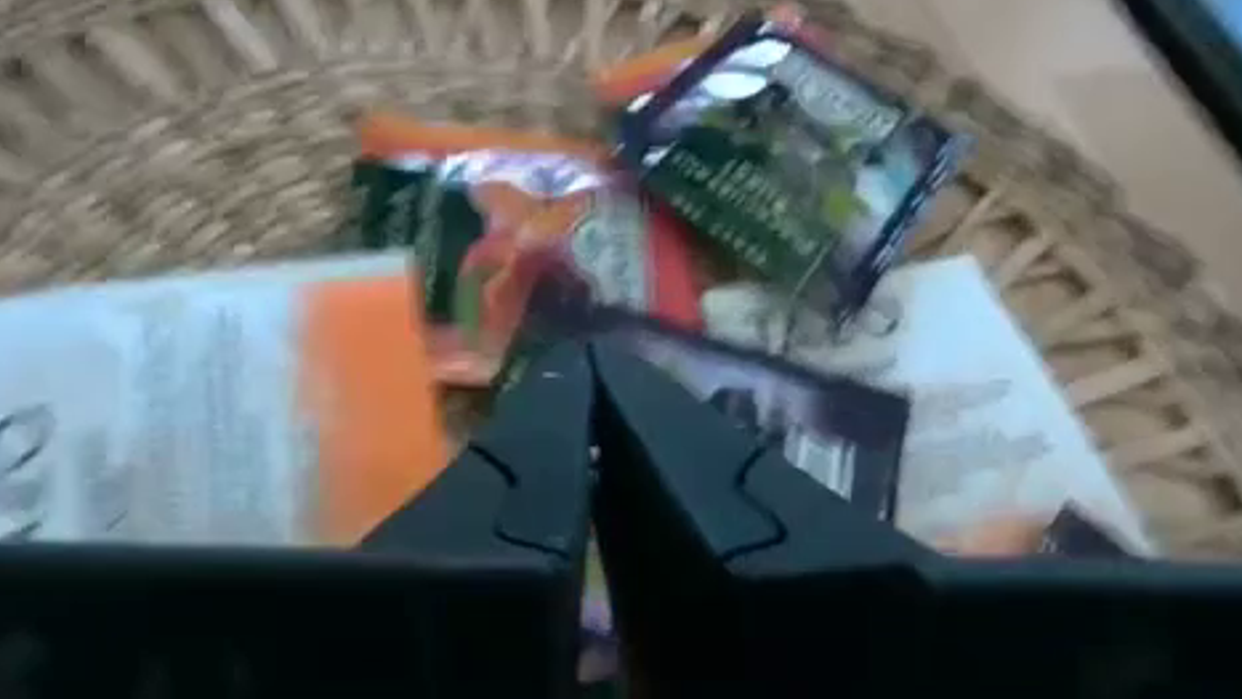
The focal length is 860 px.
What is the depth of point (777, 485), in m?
0.068
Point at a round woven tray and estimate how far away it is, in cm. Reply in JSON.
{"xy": [73, 120], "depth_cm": 19.9}
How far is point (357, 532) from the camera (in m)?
0.145
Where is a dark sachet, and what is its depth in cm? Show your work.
Pixel: (793, 160)
Opposite edges: (671, 80), (903, 235)
Span in pixels = √((903 - 671)² + (235 - 80)²) = 279 px
Actual span ≈ 6.5 cm
Depth = focal length × actual span / span in pixels = 860 × 6.5 / 279 = 20.0 cm
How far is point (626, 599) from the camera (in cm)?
8.5
